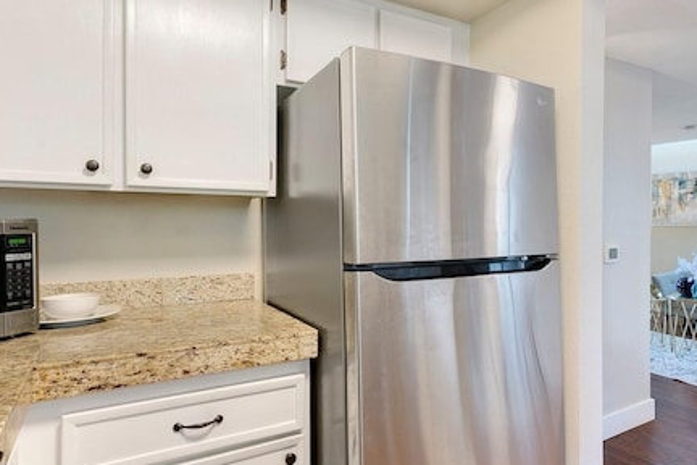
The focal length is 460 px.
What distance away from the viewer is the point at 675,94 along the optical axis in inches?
146

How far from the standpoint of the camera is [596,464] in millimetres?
1560

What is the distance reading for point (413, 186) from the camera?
1.22 meters

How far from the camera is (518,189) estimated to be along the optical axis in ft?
4.53

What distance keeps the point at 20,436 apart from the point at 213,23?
4.01 ft

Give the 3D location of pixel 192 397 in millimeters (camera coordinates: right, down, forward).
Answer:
(-375, 404, 1204)

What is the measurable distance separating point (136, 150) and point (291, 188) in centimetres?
47

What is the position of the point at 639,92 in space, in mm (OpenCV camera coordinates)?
(1909, -913, 2818)

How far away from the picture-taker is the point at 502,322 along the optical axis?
133cm

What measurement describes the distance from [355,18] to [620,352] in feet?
8.02

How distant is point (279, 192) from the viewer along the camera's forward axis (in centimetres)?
168

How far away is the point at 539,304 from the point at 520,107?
621 mm

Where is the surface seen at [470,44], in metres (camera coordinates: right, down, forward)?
(0.54, -0.83, 1.97)

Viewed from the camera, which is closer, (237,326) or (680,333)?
(237,326)

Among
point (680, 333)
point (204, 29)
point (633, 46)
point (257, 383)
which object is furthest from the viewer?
point (680, 333)

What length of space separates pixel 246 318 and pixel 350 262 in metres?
0.51

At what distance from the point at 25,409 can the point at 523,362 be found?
1.24m

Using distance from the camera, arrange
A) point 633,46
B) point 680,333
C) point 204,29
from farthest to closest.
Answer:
point 680,333 > point 633,46 > point 204,29

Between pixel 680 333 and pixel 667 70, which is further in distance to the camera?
pixel 680 333

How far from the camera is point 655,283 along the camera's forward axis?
15.9 feet

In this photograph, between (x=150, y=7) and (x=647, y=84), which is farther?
(x=647, y=84)

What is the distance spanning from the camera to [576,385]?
1511 millimetres

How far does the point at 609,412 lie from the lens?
268 cm
